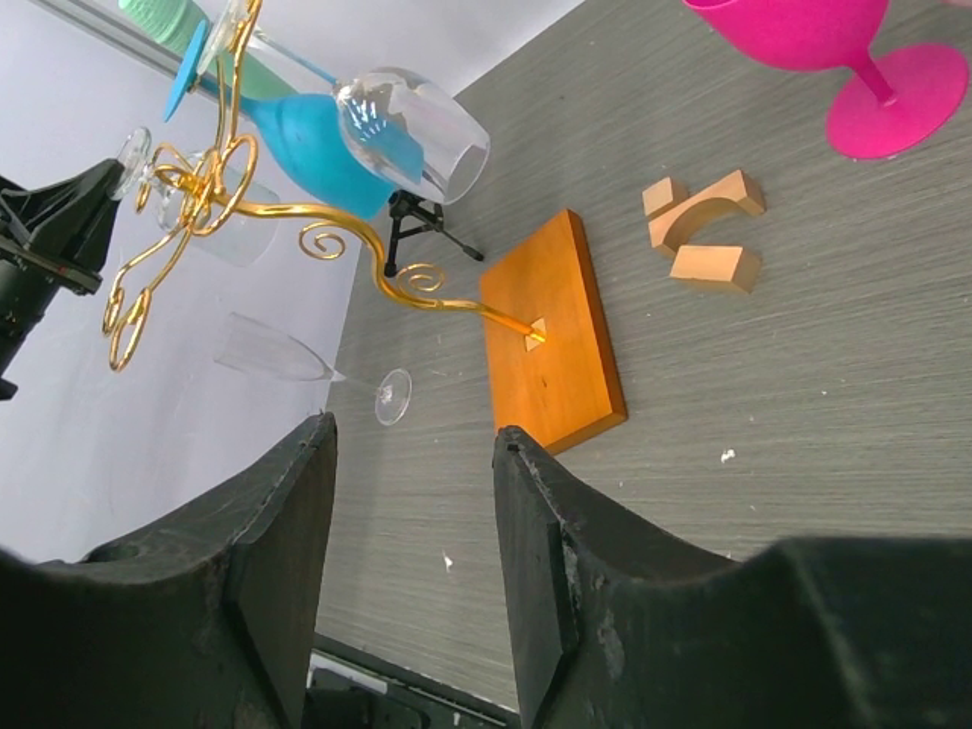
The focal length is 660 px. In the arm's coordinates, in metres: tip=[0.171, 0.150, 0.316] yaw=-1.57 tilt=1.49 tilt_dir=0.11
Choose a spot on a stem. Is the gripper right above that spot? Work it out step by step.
Stem: at (864, 69)
Going straight down, the gripper lands at: (944, 610)
Offset right in the picture ≈ 0.078 m (as if seen from straight overhead; perspective puts the point's pixel left of the landing spot)
Offset up in the picture ≈ 0.278 m
Picture right, in the arm's axes = (cos(yaw), sin(yaw)) = (cos(-1.57), sin(-1.57)) = (0.001, -1.000)
Picture up, in the arm's axes = (-sin(yaw), cos(yaw)) = (1.000, 0.001)
Move = offset right · picture right + offset up · picture up = 0.078 · (0.001, -1.000) + 0.278 · (1.000, 0.001) = (0.278, -0.078) m
Goal = tip + move = (0.171, 0.150) + (0.278, -0.078) = (0.449, 0.072) m
Length of the move = √(0.278² + (-0.078)²) = 0.289 m
Lined up (within 0.02 m)? 0.289 ≥ 0.02, so no
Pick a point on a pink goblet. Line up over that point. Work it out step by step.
Pink goblet: at (896, 102)
Going straight down, the gripper lands at: (944, 610)
Offset right in the picture ≈ 0.079 m (as if seen from straight overhead; perspective puts the point's pixel left of the landing spot)
Offset up in the picture ≈ 0.280 m
Picture right, in the arm's axes = (cos(yaw), sin(yaw)) = (cos(-1.57), sin(-1.57)) = (0.001, -1.000)
Picture up, in the arm's axes = (-sin(yaw), cos(yaw)) = (1.000, 0.001)
Move = offset right · picture right + offset up · picture up = 0.079 · (0.001, -1.000) + 0.280 · (1.000, 0.001) = (0.280, -0.079) m
Goal = tip + move = (0.171, 0.150) + (0.280, -0.079) = (0.451, 0.071) m
Length of the move = √(0.280² + (-0.079)²) = 0.291 m
Lined up before moving (within 0.02 m)? 0.291 ≥ 0.02, so no
